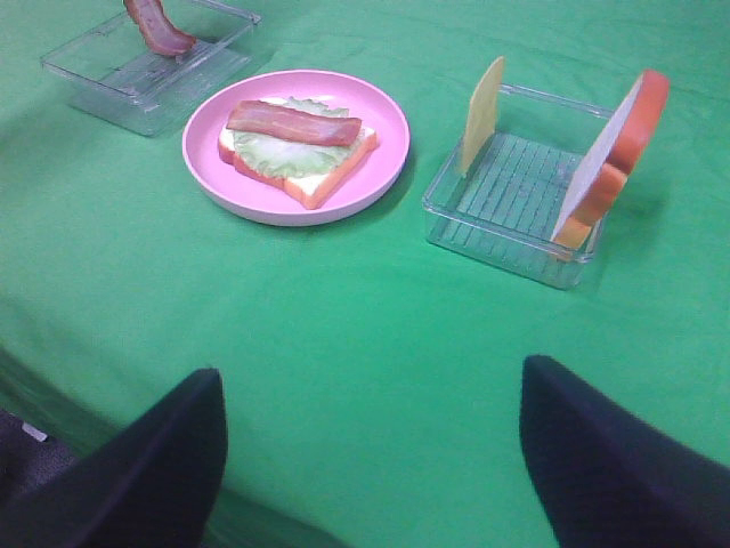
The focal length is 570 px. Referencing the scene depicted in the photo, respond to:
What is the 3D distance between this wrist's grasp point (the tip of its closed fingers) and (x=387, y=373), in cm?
27.7

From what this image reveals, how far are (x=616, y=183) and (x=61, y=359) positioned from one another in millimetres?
405

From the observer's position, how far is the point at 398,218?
491mm

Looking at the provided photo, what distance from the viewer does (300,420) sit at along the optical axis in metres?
0.369

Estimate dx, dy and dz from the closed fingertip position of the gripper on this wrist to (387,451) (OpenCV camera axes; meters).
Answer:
(0.013, 0.092, 0.236)

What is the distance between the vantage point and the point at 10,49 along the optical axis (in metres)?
0.660

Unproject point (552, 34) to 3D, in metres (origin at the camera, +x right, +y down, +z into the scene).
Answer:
(0.228, -0.266, 0.700)

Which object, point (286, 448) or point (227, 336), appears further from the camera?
point (227, 336)

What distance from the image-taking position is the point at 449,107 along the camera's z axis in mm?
598

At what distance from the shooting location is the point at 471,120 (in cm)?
49.0

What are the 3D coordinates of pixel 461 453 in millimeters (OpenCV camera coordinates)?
(60, 125, 356)

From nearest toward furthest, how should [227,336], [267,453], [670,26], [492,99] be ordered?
[267,453] < [227,336] < [492,99] < [670,26]

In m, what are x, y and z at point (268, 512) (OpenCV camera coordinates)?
(-0.059, 0.156, 0.347)

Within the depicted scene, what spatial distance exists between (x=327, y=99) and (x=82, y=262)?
282 millimetres

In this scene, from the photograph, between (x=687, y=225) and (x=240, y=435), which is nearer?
(x=240, y=435)

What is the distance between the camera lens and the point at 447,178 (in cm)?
49.7

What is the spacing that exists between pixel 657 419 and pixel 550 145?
0.932ft

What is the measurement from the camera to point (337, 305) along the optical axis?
429mm

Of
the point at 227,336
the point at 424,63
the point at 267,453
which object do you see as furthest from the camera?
the point at 424,63

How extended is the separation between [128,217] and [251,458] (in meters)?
0.244

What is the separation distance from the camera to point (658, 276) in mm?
452

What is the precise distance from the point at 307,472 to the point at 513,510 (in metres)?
0.124

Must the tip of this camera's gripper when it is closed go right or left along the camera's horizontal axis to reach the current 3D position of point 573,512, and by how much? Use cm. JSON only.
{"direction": "right", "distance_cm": 3.5}

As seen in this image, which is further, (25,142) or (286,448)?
(25,142)

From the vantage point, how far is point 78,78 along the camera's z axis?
1.898 ft

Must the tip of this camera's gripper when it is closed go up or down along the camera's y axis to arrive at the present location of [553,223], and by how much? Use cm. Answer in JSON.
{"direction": "up", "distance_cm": 5.7}

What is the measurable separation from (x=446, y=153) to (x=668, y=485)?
49.7 centimetres
